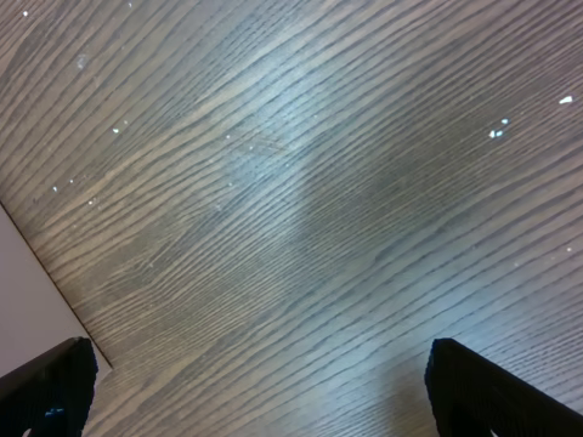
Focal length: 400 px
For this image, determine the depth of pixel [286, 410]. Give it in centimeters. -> Approximately 33 cm
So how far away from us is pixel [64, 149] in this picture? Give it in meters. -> Approximately 0.30 m
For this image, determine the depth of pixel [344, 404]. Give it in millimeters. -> Approximately 325 mm
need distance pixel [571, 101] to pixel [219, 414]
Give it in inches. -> Approximately 14 in
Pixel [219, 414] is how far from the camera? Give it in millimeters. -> Approximately 342 mm
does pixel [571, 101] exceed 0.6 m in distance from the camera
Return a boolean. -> False
